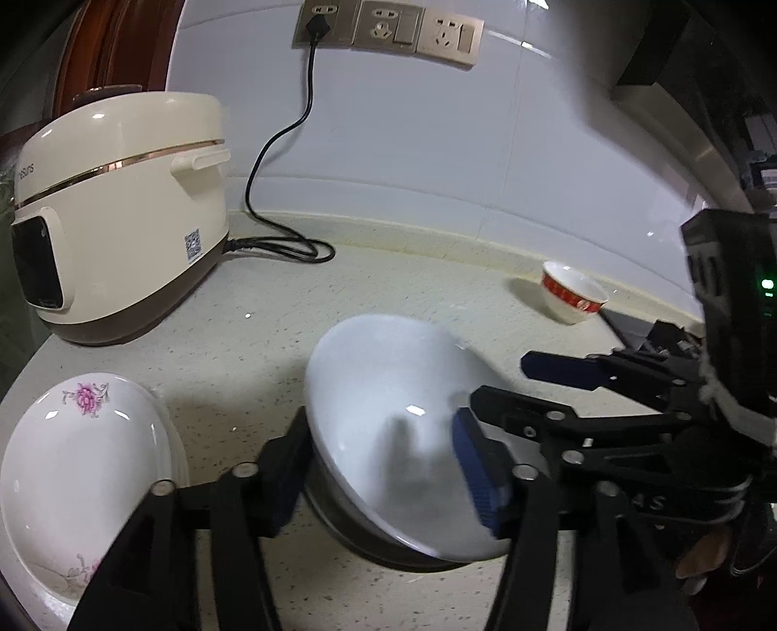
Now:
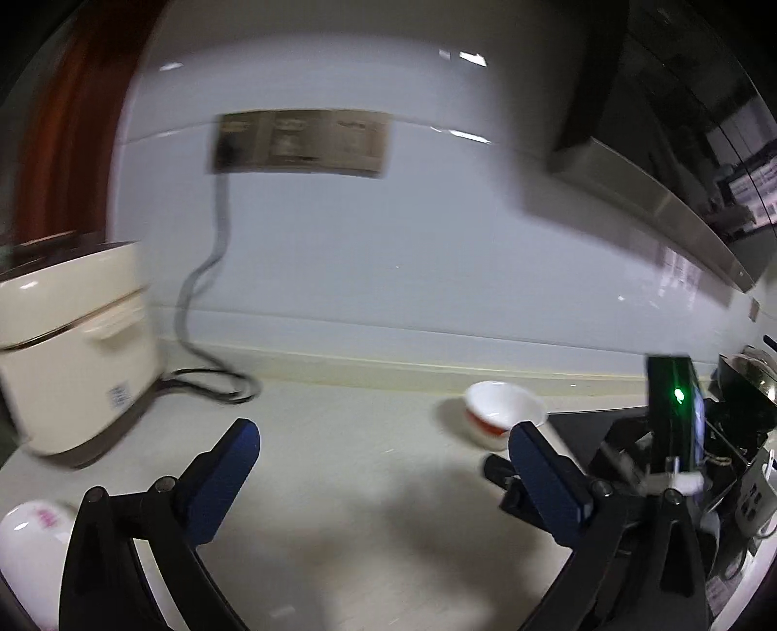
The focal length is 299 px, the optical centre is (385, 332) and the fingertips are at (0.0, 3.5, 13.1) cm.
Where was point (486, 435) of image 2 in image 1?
[566, 305]
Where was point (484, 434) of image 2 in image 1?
[564, 304]
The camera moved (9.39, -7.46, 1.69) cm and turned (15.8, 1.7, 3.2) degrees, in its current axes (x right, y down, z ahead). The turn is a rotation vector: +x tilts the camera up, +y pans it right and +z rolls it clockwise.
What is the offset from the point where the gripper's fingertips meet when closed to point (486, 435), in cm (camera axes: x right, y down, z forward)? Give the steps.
Same point in image 1: (566, 305)
Lens distortion: too large to triangulate
Depth by eye ≈ 31.7 cm
Right of the camera ≈ 11.8 cm
Down from the camera ≈ 12.0 cm
From the fingertips = (right, down, depth) - fingertips = (11.8, 12.0, 31.7) - (0.0, 3.5, 13.1) = (11.8, 8.5, 18.6) cm
Between the fingers? no
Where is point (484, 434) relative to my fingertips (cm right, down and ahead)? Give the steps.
Same point in image 1: (564, 304)
Lens distortion: too large to triangulate
Depth by eye ≈ 31.8 cm
Right of the camera ≈ 11.5 cm
Down from the camera ≈ 11.9 cm
From the fingertips = (right, down, depth) - fingertips = (11.5, 11.9, 31.8) - (0.0, 3.5, 13.1) = (11.5, 8.4, 18.7) cm
Between the fingers? no
